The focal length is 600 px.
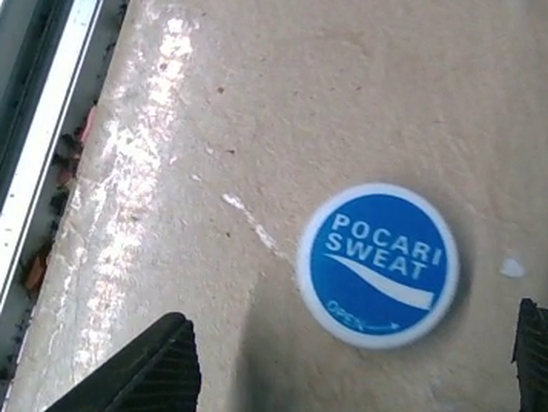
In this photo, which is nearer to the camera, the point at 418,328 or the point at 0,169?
the point at 418,328

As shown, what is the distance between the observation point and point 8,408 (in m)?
0.125

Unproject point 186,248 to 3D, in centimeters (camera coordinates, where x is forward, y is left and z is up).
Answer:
(12.4, 1.7, -0.8)

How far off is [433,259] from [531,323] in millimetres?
24

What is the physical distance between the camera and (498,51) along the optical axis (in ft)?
0.403

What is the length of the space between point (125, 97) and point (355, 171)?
0.051 meters

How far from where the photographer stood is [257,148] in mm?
126

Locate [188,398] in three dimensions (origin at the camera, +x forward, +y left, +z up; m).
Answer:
(0.096, 0.013, -0.029)

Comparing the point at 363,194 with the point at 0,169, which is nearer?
the point at 363,194

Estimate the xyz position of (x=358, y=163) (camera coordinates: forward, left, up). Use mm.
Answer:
(123, -17, 9)

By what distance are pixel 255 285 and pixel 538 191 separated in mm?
60

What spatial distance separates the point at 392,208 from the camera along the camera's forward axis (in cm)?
10.9

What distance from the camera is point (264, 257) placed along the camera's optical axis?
0.402 ft

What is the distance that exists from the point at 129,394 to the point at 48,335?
57 millimetres

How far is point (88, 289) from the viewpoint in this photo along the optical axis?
0.126m

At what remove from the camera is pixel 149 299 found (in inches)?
4.88

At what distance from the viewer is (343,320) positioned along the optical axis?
0.108 meters

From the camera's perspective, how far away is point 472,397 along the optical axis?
0.115m

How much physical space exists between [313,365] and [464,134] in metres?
0.055

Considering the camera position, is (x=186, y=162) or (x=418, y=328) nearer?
(x=418, y=328)

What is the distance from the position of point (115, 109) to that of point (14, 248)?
0.034m
